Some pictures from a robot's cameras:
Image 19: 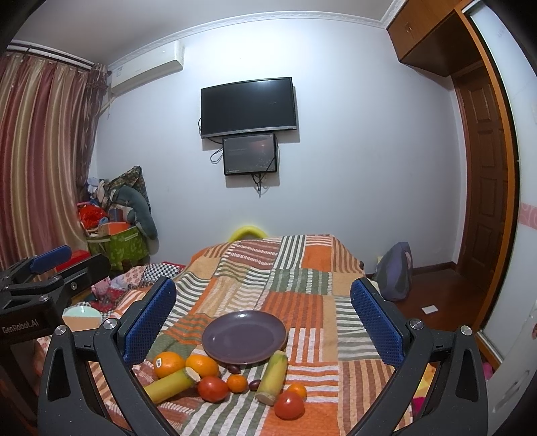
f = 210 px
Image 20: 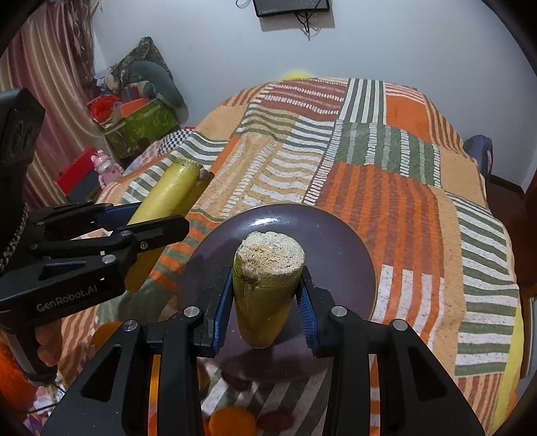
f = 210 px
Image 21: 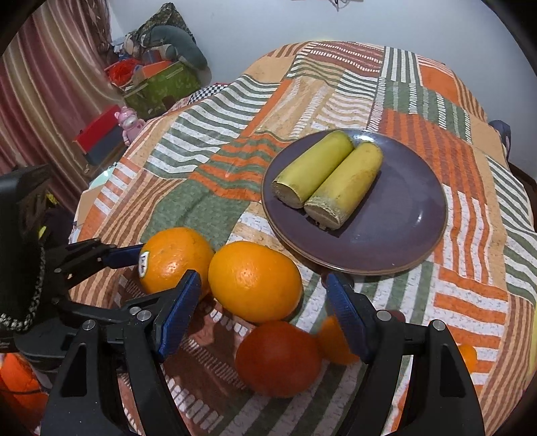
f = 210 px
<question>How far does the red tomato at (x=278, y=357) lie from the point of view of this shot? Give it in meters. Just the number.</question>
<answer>0.09</answer>
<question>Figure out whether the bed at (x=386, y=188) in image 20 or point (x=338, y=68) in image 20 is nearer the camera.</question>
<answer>bed at (x=386, y=188) in image 20</answer>
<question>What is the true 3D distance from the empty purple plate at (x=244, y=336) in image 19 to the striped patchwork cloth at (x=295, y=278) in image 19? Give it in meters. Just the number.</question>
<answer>0.31</answer>
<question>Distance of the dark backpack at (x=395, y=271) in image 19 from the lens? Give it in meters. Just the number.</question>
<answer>1.28</answer>
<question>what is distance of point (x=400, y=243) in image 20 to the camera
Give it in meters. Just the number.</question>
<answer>0.19</answer>
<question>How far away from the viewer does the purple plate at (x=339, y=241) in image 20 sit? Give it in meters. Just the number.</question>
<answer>0.20</answer>
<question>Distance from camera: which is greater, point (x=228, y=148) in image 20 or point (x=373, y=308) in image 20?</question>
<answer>point (x=228, y=148) in image 20</answer>
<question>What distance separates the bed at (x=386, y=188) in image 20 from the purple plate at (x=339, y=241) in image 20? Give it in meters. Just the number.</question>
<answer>0.12</answer>
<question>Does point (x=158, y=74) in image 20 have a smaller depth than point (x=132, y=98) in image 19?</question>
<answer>yep</answer>
